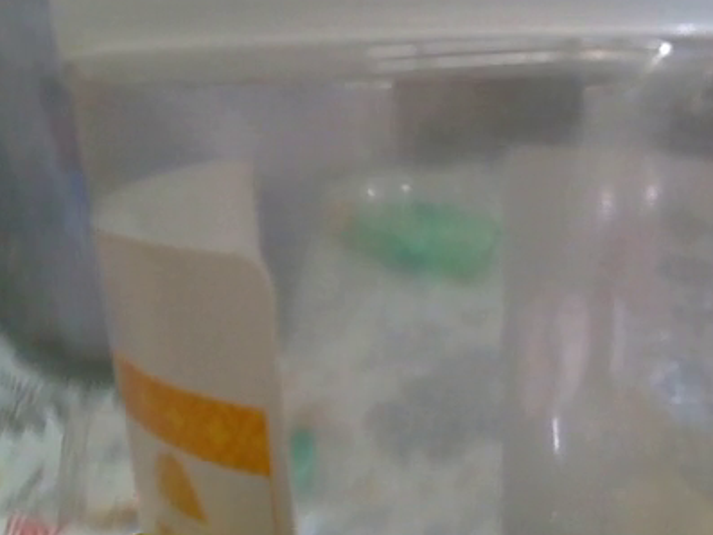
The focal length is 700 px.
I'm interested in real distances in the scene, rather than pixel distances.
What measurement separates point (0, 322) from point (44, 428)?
3.33 inches

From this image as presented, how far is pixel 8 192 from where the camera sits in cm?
39.9

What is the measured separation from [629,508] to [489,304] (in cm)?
2.1

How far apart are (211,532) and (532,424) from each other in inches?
1.03

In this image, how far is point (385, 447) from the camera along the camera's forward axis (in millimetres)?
55

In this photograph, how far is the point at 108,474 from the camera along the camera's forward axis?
44.1 cm

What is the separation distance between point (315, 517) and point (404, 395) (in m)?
0.01

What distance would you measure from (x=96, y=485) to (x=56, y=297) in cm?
11.5

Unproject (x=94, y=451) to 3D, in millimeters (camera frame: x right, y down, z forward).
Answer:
(-161, 114, 452)

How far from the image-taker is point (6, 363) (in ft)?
1.61

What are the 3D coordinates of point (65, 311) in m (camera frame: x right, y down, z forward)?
(-0.174, 0.027, 0.445)

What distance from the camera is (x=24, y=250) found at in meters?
0.42

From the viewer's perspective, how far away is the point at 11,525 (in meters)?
0.36

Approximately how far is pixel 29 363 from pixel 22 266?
90 mm

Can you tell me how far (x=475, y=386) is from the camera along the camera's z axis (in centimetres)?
5.6

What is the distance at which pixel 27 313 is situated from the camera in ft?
1.51

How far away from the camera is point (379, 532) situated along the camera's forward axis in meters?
0.06

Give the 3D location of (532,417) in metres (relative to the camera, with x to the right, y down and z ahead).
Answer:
(0.014, 0.012, 0.056)
